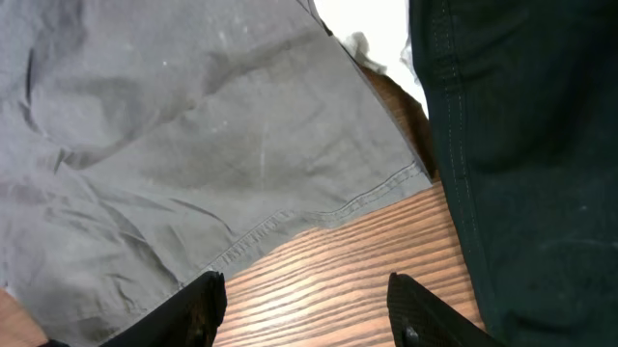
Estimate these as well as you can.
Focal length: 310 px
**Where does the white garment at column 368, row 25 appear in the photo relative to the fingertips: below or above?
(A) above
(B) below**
A

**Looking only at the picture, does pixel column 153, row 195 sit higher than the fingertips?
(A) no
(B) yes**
B

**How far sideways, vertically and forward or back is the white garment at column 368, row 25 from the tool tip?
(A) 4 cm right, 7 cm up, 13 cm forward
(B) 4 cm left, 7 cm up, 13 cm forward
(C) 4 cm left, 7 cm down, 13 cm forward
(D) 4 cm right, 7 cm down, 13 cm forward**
A

